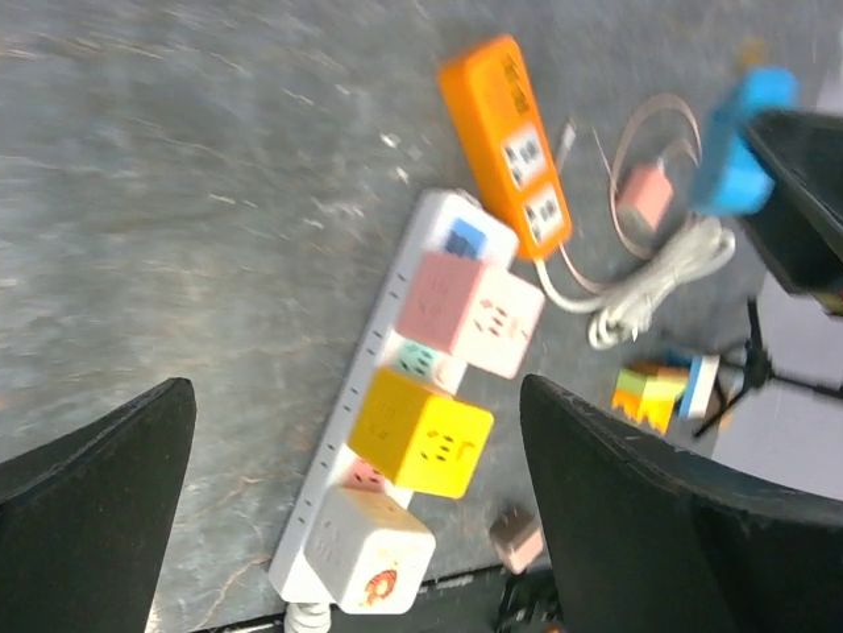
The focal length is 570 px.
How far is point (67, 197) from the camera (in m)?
0.288
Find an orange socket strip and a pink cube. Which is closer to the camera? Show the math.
Orange socket strip: at (482, 79), depth ≈ 37.0 cm
Pink cube: at (470, 309), depth ≈ 33.0 cm
Comparison: 33.0 < 37.0
Answer: pink cube
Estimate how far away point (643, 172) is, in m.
0.507
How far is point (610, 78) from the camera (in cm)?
47.8
